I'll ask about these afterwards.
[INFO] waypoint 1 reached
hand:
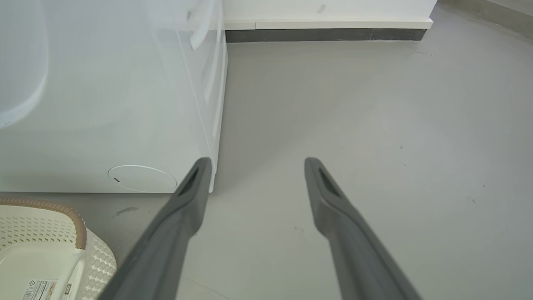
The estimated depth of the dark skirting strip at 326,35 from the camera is 80.4cm.
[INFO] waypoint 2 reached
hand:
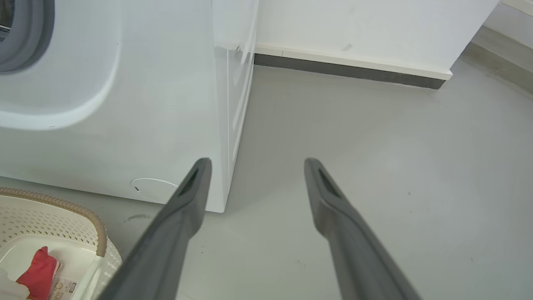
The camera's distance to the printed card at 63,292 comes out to 37.0cm.
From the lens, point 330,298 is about 42.7cm away.
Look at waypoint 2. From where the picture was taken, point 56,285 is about 37.4cm away.
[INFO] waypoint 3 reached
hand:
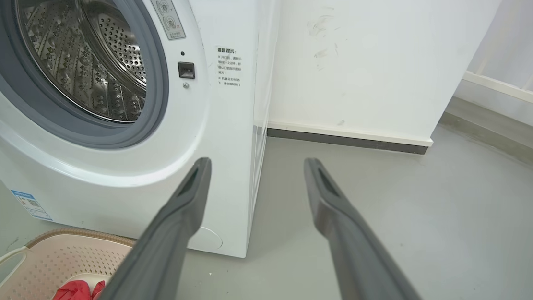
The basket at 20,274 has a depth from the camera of 40.3cm.
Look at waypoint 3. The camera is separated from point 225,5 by 25.2cm.
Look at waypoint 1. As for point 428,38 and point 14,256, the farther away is point 428,38.
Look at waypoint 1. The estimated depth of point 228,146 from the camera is 56.1cm.
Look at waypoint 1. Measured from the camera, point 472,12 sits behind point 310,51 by 15.3cm.
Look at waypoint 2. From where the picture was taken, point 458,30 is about 69.9cm away.
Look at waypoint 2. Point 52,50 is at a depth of 22.7cm.
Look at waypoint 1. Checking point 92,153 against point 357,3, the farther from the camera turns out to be point 357,3.
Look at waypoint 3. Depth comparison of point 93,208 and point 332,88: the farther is point 332,88.
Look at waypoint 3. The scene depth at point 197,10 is 25.7cm.
